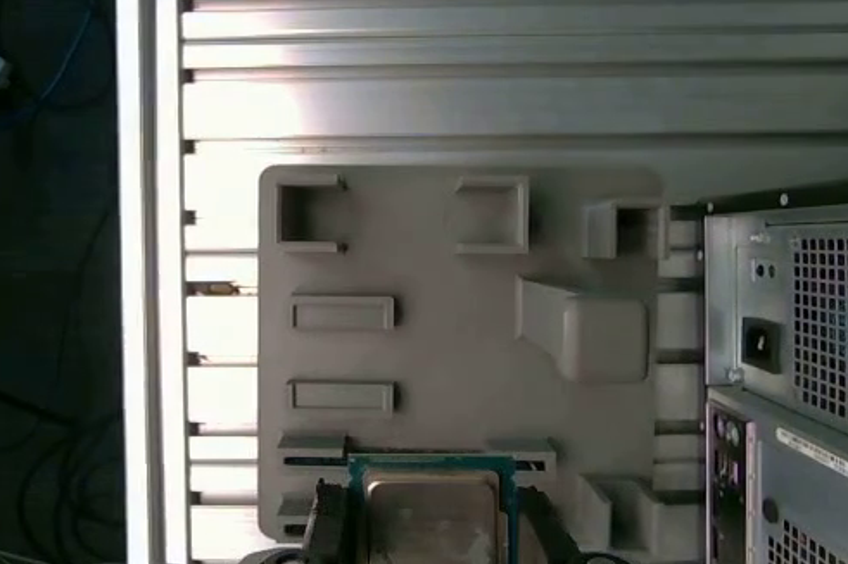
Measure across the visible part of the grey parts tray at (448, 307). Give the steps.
Physical span: about 24.1 cm
Edge pixels: (259, 353), (695, 353)
Apparent span = 695 - 259 = 436 px
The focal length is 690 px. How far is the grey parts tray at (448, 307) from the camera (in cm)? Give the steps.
Distance = focal length * physical span / apparent span = 690 * 24.1 / 436 = 38.1 cm
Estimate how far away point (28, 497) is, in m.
1.247
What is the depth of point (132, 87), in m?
0.382
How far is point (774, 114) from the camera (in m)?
0.373
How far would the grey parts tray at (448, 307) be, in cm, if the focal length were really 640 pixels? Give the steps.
Distance = focal length * physical span / apparent span = 640 * 24.1 / 436 = 35.4 cm
